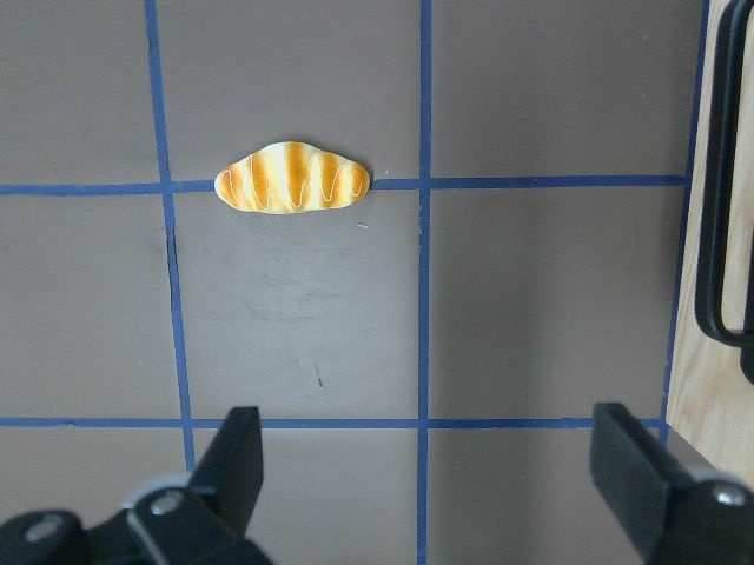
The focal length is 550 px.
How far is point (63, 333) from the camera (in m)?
0.541
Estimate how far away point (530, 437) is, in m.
0.551
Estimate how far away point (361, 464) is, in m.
0.563
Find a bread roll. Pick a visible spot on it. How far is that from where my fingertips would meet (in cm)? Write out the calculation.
Where the fingertips would meet: pixel (426, 414), depth ~ 15.9 cm
Bread roll: pixel (292, 177), depth ~ 47.3 cm
Ahead = object depth - fingertip depth = 47.3 - 15.9 = 31.4 cm
Right of the fingertips ~ -9.2 cm
Down from the fingertips ~ -12.8 cm
Total distance = sqrt(ahead**2 + right**2 + down**2) = sqrt(31.4**2 + (-9.2)**2 + (-12.8)**2) = 35.1 cm
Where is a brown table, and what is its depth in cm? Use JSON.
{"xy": [719, 400], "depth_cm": 43.9}
